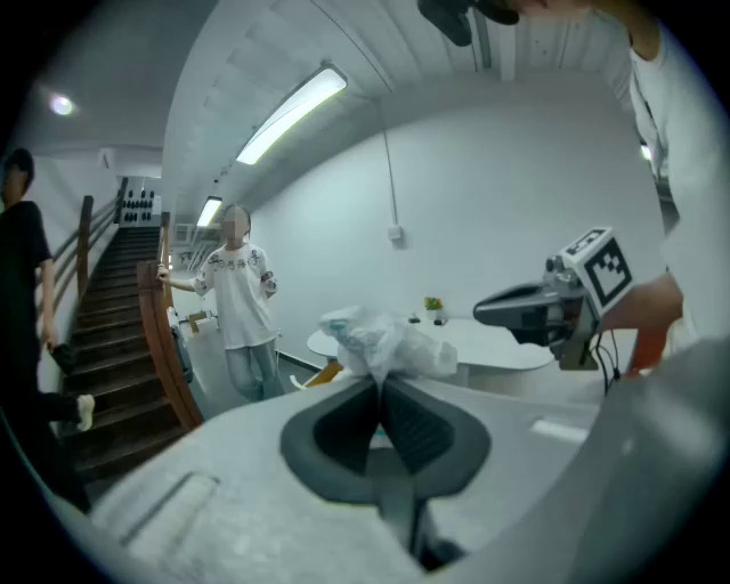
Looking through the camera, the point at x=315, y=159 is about 138 cm away.
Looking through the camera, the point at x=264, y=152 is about 108 cm away.
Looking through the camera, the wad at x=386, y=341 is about 11 cm away.
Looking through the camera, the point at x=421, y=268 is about 105 cm away.
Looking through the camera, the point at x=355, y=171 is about 118 cm away.
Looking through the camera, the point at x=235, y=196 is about 213 cm away.
